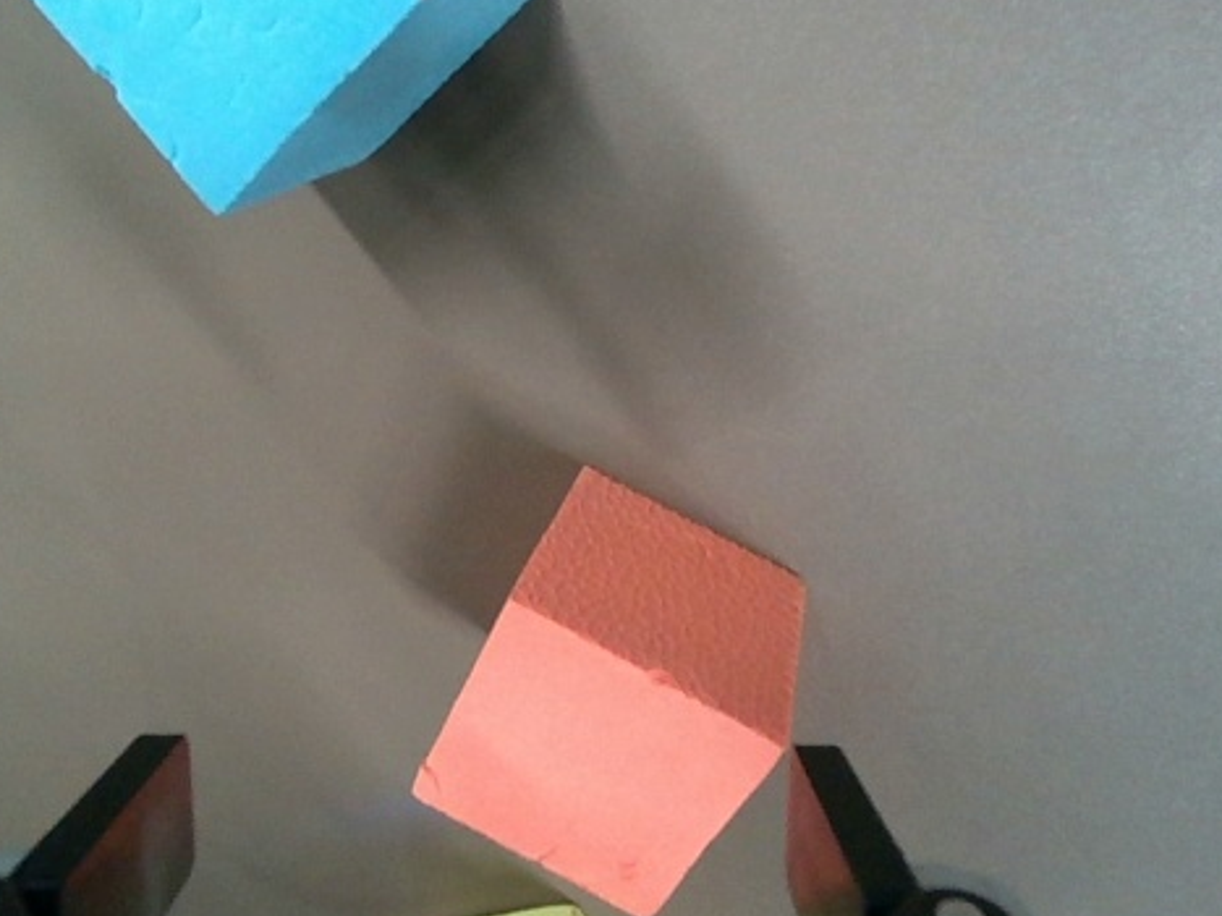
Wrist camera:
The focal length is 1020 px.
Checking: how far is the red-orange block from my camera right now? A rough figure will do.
~20 centimeters.
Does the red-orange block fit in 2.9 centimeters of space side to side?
No.
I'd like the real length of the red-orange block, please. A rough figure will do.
~8 centimeters.
